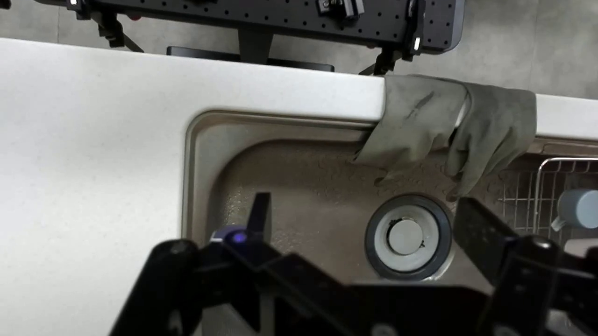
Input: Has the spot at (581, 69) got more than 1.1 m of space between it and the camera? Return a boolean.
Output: true
